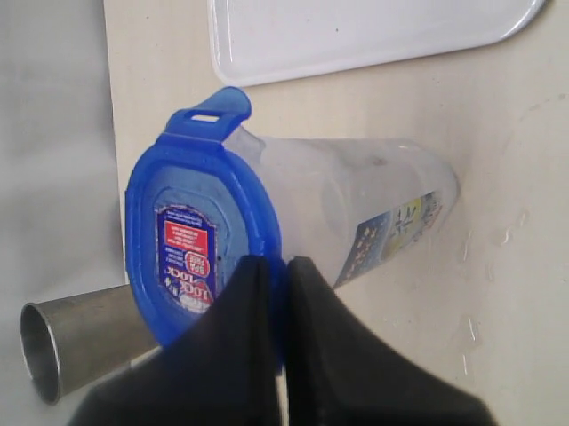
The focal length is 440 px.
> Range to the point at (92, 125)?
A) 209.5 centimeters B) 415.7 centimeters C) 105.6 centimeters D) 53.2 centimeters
D) 53.2 centimeters
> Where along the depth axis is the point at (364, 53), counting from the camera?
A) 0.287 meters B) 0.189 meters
A) 0.287 meters
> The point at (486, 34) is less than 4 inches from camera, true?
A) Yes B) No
B) No
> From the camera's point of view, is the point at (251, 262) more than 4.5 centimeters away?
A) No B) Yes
B) Yes
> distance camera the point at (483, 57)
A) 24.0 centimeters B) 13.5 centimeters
A) 24.0 centimeters
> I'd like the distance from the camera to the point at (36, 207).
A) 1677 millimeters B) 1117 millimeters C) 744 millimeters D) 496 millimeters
D) 496 millimeters
